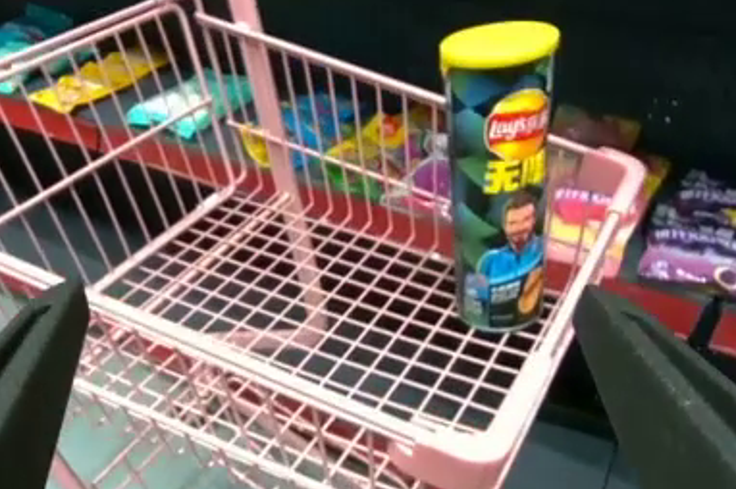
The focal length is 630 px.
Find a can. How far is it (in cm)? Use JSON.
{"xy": [496, 58], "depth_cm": 35.4}
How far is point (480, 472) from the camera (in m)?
0.27
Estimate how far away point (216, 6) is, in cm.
103.3
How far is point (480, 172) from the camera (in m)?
0.40
